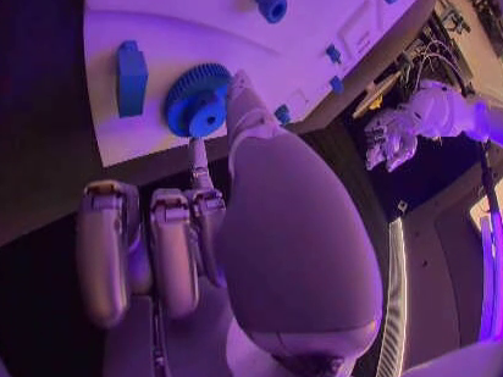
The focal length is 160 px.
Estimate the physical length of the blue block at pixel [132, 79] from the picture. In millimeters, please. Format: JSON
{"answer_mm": 31}
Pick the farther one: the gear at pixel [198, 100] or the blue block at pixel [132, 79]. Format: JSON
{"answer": "gear"}
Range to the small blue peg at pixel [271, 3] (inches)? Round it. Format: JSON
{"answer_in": 2}
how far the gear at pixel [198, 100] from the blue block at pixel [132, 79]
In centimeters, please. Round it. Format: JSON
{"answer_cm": 5}
